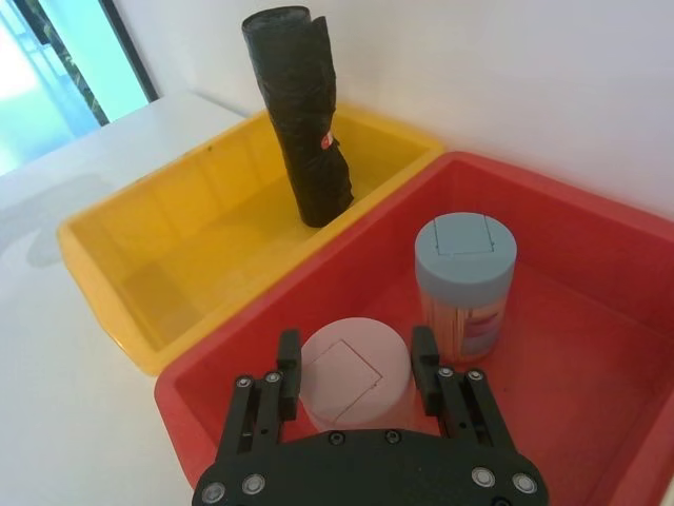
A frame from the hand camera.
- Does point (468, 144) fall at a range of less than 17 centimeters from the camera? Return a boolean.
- false
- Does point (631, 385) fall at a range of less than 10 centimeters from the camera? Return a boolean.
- false
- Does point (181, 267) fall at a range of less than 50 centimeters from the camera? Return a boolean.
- true
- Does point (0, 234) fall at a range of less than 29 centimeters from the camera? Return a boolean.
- false
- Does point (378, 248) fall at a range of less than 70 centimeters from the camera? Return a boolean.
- true
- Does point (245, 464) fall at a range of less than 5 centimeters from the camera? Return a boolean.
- false
